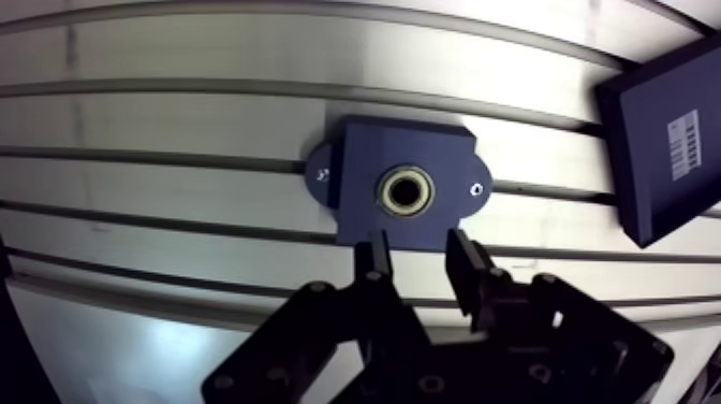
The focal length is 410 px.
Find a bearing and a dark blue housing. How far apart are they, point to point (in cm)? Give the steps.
Bearing: pixel (387, 191), depth ≈ 23.7 cm
Dark blue housing: pixel (451, 162), depth ≈ 23.1 cm
Gap across the image ≈ 4.0 cm
Depth gap = 23.7 - 23.1 = 0.6 cm
Distance = √(gap across the image² + depth gap²) = √(4.0² + 0.6²) = 4.0 cm
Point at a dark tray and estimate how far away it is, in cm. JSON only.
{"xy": [644, 183], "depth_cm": 22.9}
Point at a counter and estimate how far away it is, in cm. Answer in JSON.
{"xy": [161, 140], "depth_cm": 25.1}
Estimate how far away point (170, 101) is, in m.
0.24
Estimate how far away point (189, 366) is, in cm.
32.3
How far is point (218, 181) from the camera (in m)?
0.26
